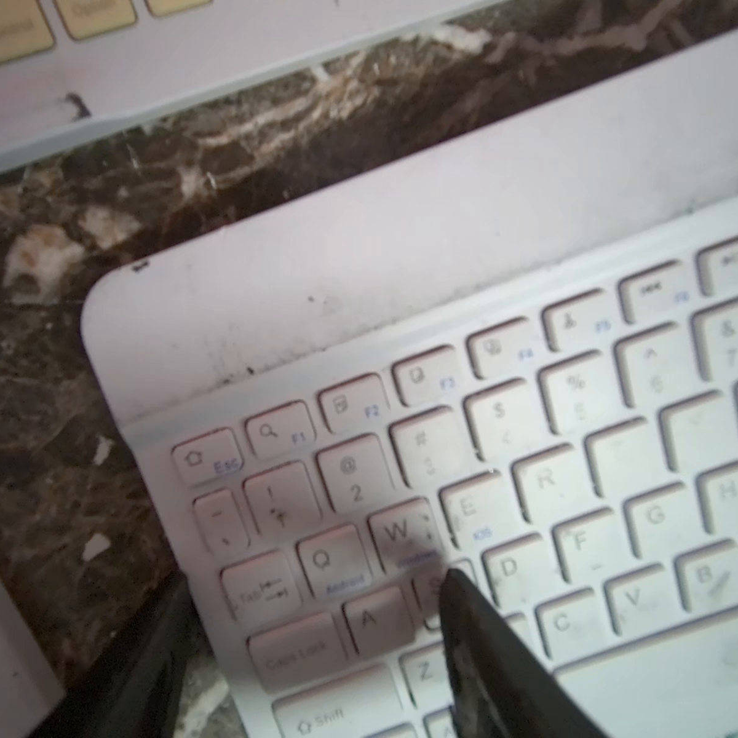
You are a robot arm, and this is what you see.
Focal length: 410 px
1. 3 cm of clearance, enough for the white keypad at (402,526)?
yes
2. How far does the camera sit from the white keypad at (402,526) (centimeters)? Reply in plain English.
From the look of it, the white keypad at (402,526) is 9 cm from the camera.
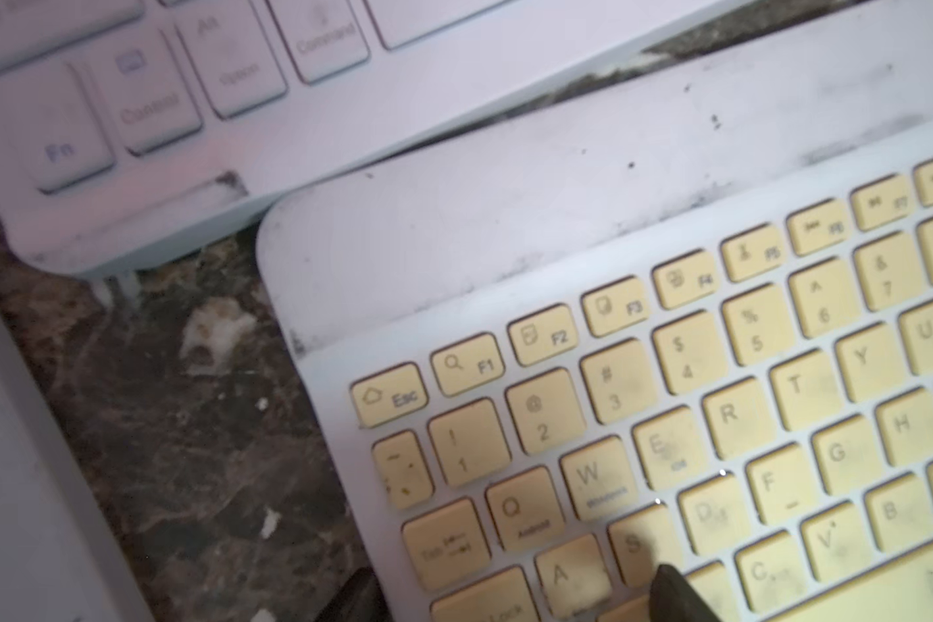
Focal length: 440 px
3. How far does the camera sit from the yellow keypad at (687,343) (centimeters)? Reply in plain English.
From the look of it, the yellow keypad at (687,343) is 9 cm from the camera.
